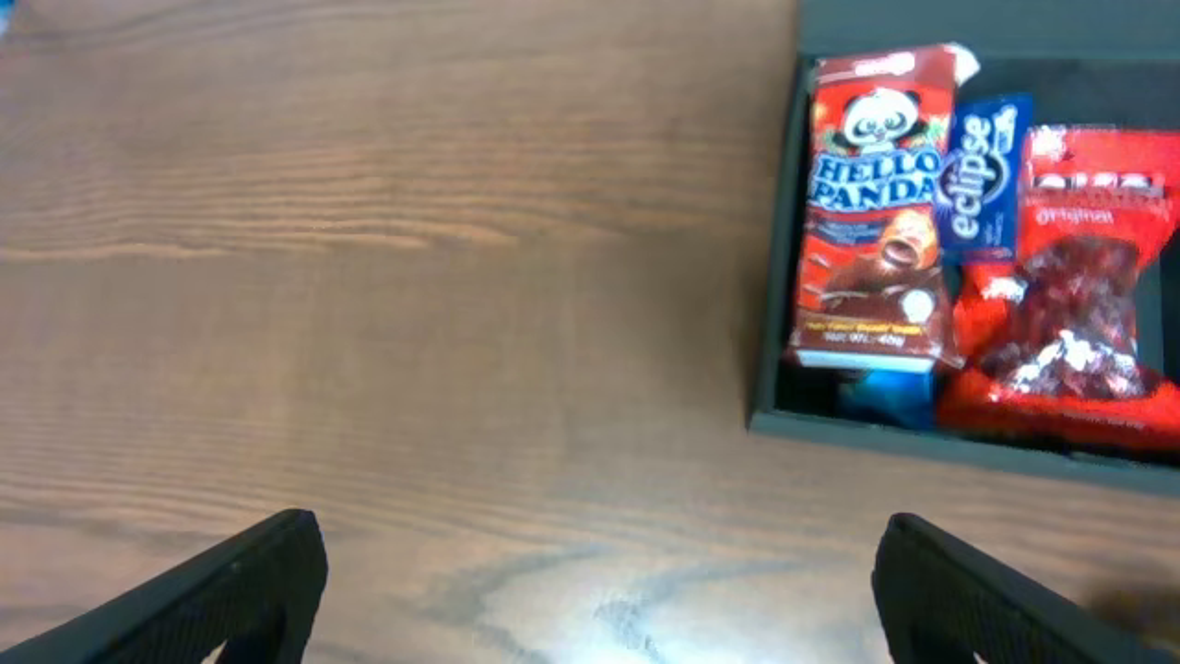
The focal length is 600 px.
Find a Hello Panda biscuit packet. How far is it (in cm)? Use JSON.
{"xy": [871, 288], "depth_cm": 25.2}
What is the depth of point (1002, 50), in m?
0.272
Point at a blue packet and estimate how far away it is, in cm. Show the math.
Location: (989, 126)
Endpoints: (970, 262), (990, 100)
Apparent span = √((990 - 970)² + (262 - 100)²) = 163 px
Physical span ≈ 8.1 cm
Distance from the camera = focal length × physical span / apparent span = 600 × 8.1 / 163 = 29.8 cm
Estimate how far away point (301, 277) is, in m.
0.404
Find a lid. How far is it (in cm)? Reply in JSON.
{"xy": [1009, 28], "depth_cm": 27.4}
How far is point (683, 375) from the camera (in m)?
0.340
